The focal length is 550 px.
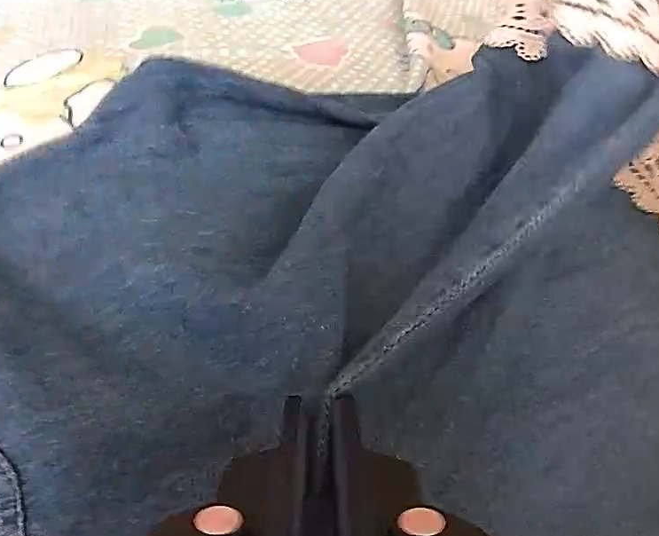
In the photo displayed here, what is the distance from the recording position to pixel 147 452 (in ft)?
0.39

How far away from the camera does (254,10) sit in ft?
0.94

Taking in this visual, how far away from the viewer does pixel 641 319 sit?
7.48 inches

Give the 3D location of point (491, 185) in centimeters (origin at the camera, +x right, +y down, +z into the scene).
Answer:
(5.9, -3.0, 19.2)

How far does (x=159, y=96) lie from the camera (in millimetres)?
184

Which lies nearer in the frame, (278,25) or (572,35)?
(572,35)

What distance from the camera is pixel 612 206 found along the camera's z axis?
23.0cm

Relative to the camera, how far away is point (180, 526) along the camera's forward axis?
0.07 m

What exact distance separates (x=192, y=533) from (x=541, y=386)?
125 mm

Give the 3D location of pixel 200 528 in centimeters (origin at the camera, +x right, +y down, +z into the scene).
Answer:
(-1.9, 3.8, 7.1)

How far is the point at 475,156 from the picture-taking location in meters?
0.20

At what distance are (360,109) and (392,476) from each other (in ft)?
0.55

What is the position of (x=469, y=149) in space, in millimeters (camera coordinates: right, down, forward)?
(52, -44, 196)

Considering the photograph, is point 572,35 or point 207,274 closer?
point 207,274

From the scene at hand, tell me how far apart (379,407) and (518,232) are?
7.1 centimetres

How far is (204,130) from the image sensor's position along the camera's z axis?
0.616ft

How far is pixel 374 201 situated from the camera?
17.5cm

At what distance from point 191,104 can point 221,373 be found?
105 mm

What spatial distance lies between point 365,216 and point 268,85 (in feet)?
0.23

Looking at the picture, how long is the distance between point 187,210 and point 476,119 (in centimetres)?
11.5

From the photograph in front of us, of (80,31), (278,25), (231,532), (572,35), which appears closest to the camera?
(231,532)

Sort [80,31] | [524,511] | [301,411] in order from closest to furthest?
[301,411] → [524,511] → [80,31]

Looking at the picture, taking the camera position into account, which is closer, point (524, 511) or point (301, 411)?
point (301, 411)
